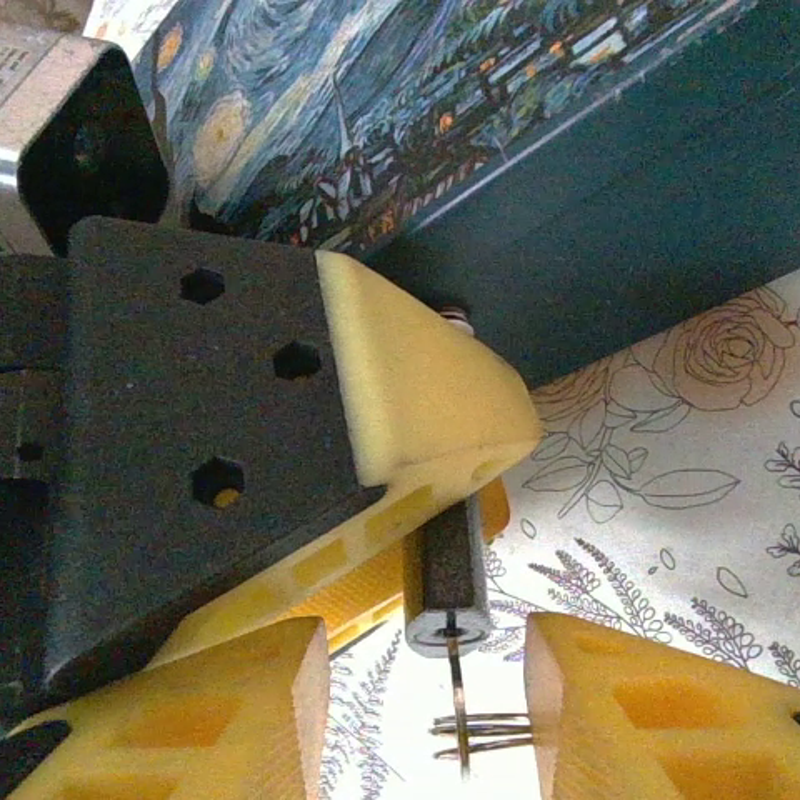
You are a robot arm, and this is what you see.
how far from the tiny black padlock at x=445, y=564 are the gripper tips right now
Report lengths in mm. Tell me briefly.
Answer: The separation between the fingertips and the tiny black padlock at x=445, y=564 measures 13 mm.
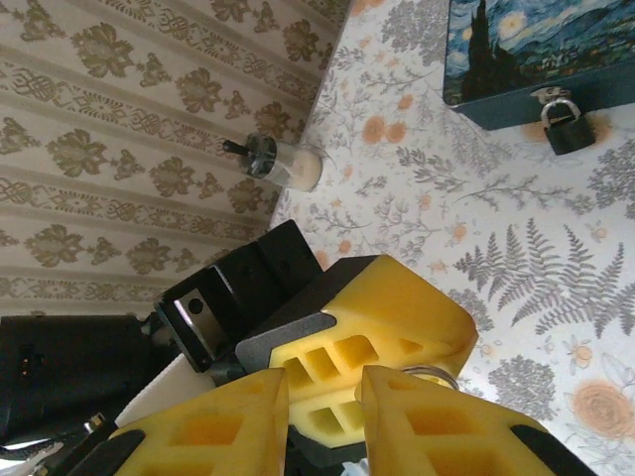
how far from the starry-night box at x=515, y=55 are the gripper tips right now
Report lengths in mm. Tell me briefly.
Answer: The separation between the fingertips and the starry-night box at x=515, y=55 measures 332 mm.
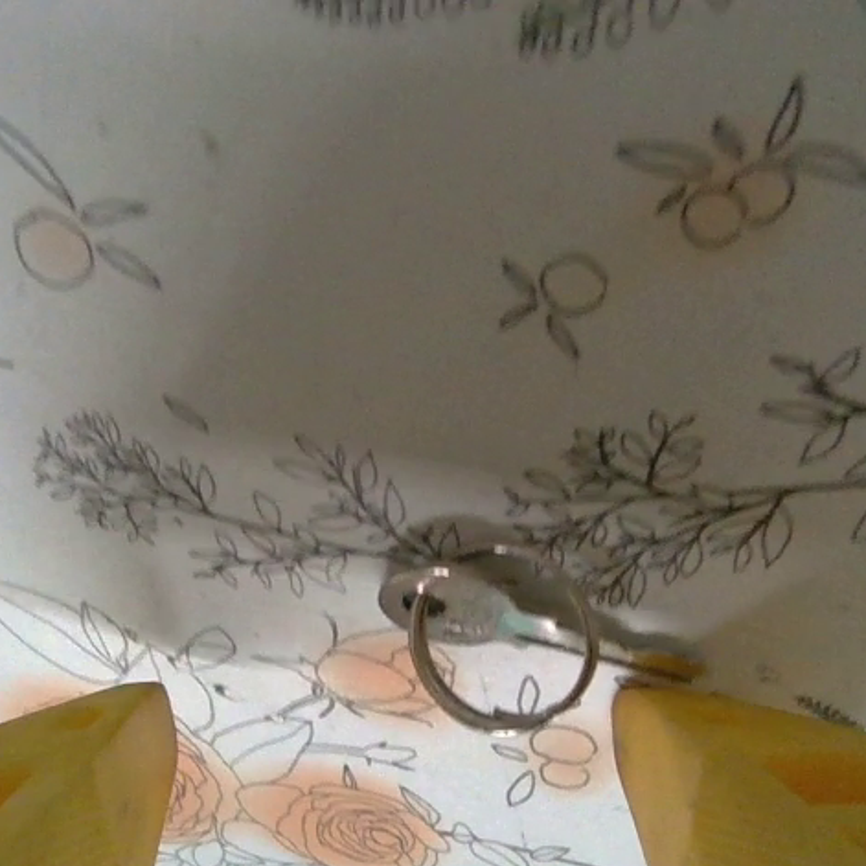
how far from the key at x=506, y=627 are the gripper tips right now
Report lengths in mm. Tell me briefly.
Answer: The separation between the fingertips and the key at x=506, y=627 measures 19 mm.
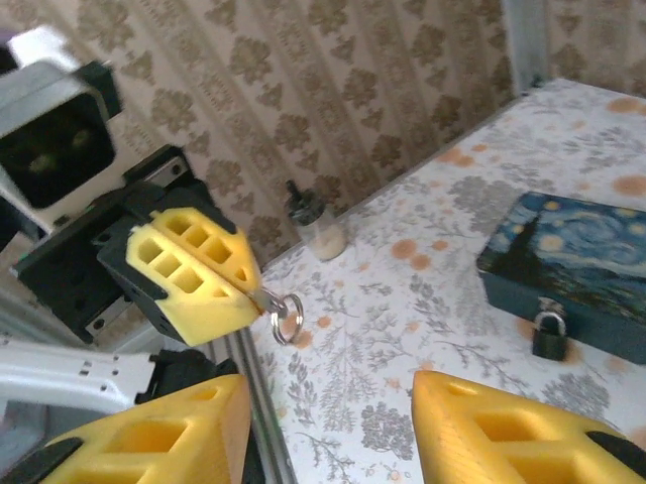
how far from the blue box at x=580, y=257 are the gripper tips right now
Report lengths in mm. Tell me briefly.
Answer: The separation between the fingertips and the blue box at x=580, y=257 measures 392 mm.
